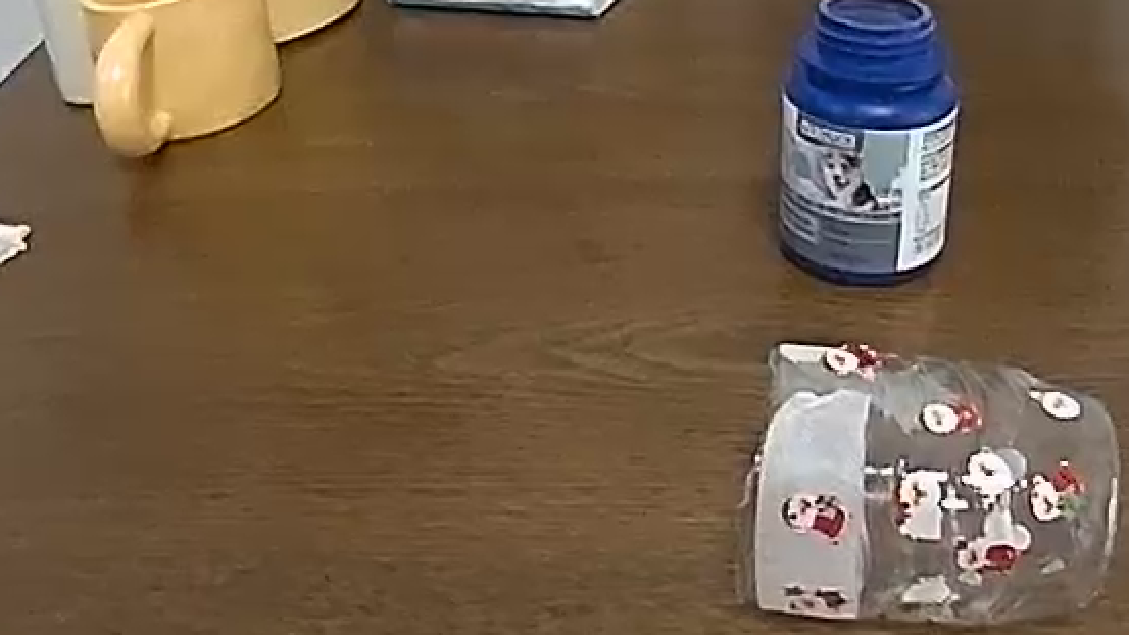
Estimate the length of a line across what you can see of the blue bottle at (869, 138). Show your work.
True span ~ 6.3 cm
Edge pixels: (778, 132), (955, 144)
Span in the image = sqrt((955 - 778)**2 + (144 - 132)**2) = 177 px
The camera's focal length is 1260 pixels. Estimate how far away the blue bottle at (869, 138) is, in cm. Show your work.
Depth = focal length * true span / span in the image = 1260 * 6.3 / 177 = 44.8 cm
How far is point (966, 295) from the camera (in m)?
0.453
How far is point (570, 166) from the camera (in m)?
0.541
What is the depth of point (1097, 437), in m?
0.303
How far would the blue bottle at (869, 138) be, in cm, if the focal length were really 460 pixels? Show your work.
Depth = focal length * true span / span in the image = 460 * 6.3 / 177 = 16.4 cm
